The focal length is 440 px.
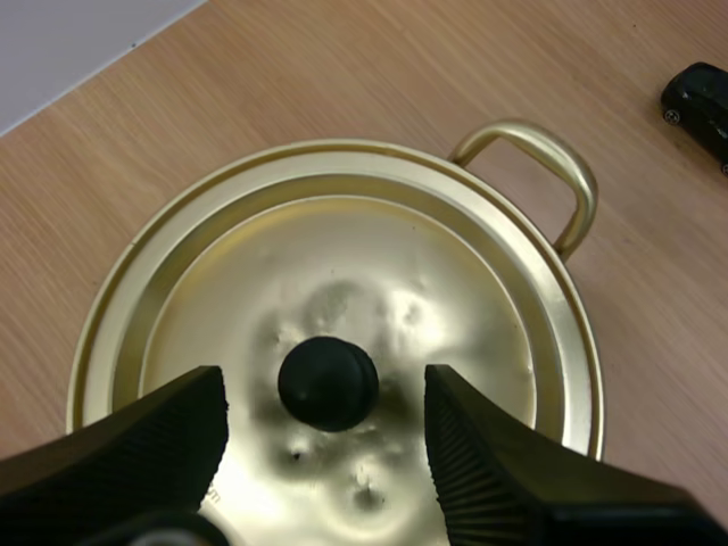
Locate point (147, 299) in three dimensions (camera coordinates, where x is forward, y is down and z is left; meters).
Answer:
(0.153, 0.010, 0.078)

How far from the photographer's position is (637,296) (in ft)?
0.732

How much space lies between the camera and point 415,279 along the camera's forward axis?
15.3 centimetres

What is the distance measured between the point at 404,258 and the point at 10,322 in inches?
8.21

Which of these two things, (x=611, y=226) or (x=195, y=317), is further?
(x=611, y=226)

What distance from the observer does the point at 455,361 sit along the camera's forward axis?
0.146m

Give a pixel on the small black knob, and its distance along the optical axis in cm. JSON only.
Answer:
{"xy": [329, 382], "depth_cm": 11.8}

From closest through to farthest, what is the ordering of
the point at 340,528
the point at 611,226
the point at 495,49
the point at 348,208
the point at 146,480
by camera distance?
1. the point at 146,480
2. the point at 340,528
3. the point at 348,208
4. the point at 611,226
5. the point at 495,49

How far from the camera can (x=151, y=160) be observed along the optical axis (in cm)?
24.3

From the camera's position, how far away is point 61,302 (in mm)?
225

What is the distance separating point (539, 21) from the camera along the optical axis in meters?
0.262

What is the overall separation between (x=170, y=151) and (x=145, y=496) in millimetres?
208

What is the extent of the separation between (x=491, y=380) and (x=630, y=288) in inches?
4.88

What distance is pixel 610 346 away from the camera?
0.713 feet

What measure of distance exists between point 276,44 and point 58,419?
9.12 inches

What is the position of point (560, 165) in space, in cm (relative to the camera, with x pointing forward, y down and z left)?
(14.0, -3.4, -6.0)

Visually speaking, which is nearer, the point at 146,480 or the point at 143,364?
the point at 146,480

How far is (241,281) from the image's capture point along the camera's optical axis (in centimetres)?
15.6
